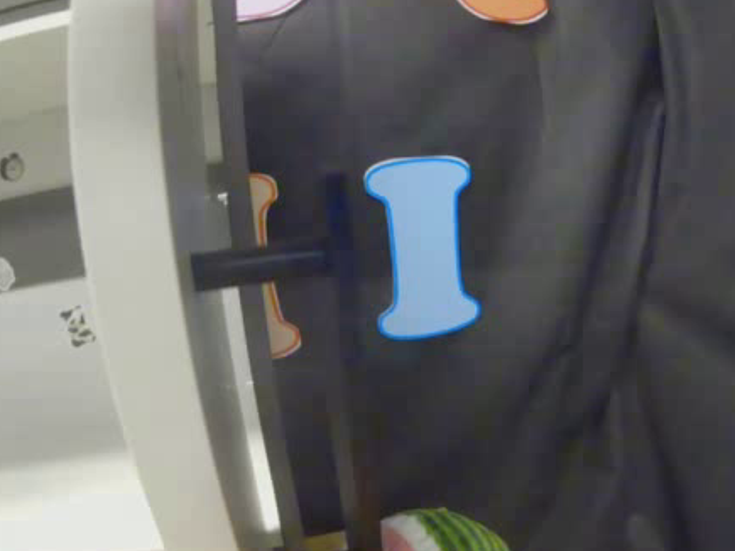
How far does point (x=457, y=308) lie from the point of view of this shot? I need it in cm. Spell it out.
seventy-nine centimetres

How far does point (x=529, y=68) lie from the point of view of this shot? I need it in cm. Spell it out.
seventy-eight centimetres

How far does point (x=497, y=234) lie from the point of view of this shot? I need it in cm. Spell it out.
seventy-nine centimetres

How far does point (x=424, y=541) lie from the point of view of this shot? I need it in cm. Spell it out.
sixty centimetres

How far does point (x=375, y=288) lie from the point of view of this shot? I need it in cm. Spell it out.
seventy-eight centimetres

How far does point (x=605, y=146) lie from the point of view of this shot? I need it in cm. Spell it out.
seventy-six centimetres

